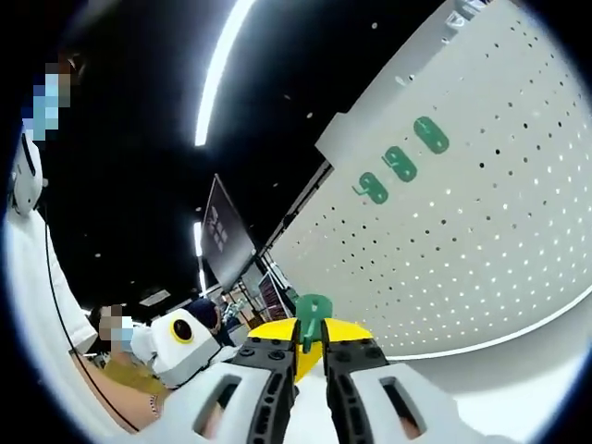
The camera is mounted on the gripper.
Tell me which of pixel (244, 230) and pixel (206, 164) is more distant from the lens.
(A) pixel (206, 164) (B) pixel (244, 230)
A

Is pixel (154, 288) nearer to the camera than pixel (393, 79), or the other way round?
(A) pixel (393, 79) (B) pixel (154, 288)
A

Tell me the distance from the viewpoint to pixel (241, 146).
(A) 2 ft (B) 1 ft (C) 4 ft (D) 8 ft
D

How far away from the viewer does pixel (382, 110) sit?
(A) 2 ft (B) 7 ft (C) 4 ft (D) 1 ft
B

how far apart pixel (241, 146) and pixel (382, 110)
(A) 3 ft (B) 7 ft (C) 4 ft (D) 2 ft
B

